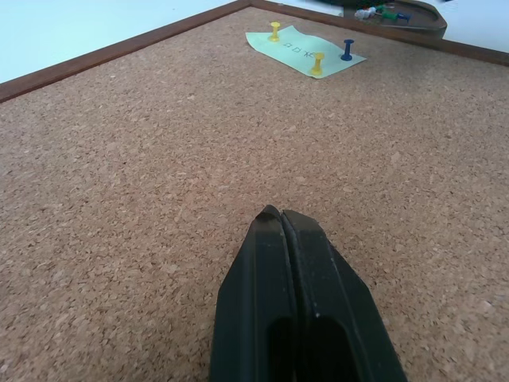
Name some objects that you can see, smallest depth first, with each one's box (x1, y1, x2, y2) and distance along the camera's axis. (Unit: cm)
1. cork board: [0, 8, 509, 382], 12.5 cm
2. yellow push pin: [311, 53, 324, 76], 19.7 cm
3. green paper note: [246, 26, 365, 78], 22.1 cm
4. yellow push pin: [269, 21, 281, 42], 23.3 cm
5. brown tray: [344, 0, 447, 38], 28.6 cm

